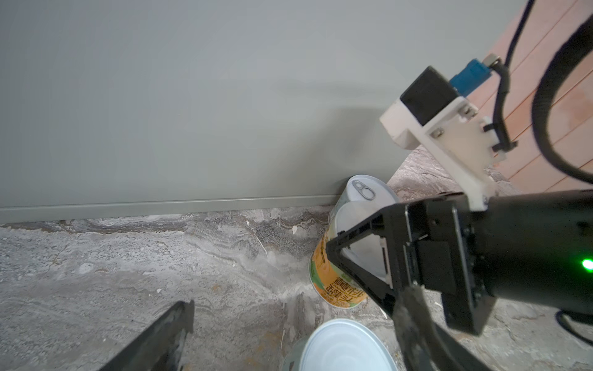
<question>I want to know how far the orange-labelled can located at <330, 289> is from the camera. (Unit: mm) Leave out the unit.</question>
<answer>217</answer>
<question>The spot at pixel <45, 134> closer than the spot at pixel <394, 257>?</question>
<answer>no</answer>
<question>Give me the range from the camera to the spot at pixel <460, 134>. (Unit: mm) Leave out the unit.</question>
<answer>138</answer>
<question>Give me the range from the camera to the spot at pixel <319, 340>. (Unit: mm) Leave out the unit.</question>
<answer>149</answer>
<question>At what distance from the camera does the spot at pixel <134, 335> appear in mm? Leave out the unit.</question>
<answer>174</answer>
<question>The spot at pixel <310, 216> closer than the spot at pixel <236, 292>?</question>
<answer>no</answer>
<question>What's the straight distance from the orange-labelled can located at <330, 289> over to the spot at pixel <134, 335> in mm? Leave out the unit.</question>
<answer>180</answer>
